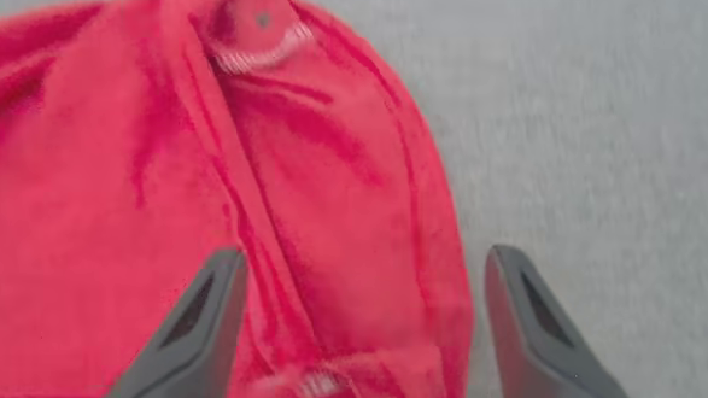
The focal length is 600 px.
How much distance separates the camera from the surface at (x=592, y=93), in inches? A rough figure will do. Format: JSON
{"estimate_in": 10}
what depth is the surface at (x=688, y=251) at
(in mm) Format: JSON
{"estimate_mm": 210}
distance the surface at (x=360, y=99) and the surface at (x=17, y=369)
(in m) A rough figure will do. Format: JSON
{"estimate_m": 0.15}
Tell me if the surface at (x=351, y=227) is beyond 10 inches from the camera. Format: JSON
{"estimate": false}
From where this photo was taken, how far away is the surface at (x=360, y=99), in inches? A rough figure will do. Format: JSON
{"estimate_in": 9}
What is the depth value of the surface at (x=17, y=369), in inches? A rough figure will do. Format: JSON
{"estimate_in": 8}
